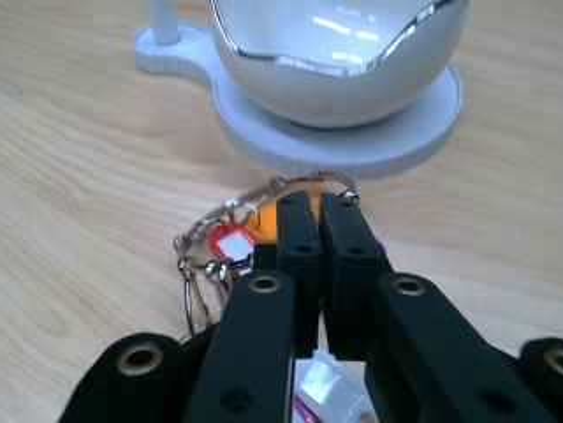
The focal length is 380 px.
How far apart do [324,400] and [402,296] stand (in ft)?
0.315

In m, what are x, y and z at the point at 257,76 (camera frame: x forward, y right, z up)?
(0.187, -0.012, 0.066)

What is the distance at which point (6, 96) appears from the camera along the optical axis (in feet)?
0.966

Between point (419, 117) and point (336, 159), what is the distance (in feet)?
0.209

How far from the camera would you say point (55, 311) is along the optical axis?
0.181 m

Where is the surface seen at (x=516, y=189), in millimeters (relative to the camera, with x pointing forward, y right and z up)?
(215, 133, 12)

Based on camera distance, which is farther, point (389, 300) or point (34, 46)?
point (34, 46)

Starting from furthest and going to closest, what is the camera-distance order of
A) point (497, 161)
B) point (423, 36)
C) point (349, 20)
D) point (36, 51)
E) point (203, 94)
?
point (36, 51) → point (203, 94) → point (349, 20) → point (497, 161) → point (423, 36)

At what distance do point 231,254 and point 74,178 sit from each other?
120 millimetres

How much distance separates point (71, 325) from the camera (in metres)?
0.177

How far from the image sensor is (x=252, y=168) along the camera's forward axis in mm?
233

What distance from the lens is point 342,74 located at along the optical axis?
0.171m

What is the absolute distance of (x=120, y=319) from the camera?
6.99 inches

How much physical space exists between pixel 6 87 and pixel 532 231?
15.00 inches

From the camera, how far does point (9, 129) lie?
0.269 metres

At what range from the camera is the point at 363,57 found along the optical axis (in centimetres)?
24.8

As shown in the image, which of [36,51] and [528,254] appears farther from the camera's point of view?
[36,51]

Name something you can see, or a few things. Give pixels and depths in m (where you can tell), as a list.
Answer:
- orange tag [266,219]
- red tag [231,242]: 0.194 m
- metal ring [298,184]
- bowl [342,53]: 0.252 m
